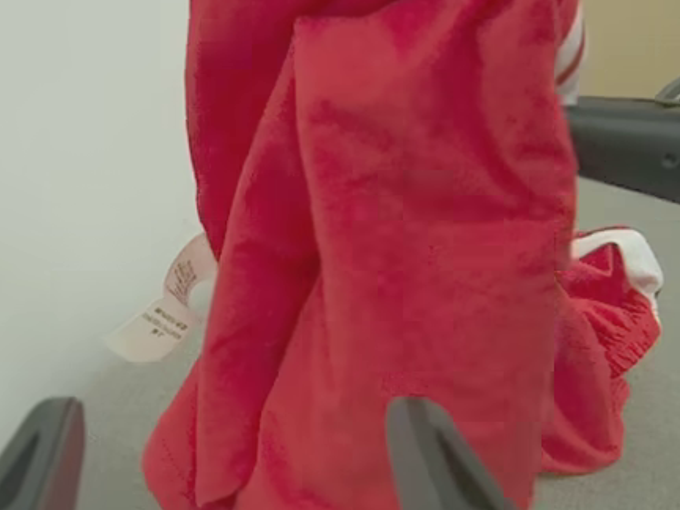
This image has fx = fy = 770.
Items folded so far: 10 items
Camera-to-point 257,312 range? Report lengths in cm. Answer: 22.7 cm.
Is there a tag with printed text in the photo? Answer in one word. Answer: Yes
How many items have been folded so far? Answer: 10 items
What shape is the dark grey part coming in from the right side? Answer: It is long and straight, like a bar.
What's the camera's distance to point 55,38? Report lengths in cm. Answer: 57.9 cm.
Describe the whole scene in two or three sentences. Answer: Red fabric with some white trim hangs and lies bunched up over a grey surface, with a pale label sticking out on the left. Two dark gripper fingers show at the bottom edge, and a dark grey bar-like part reaches in from the right. A plain, pale backdrop fills the upper left.
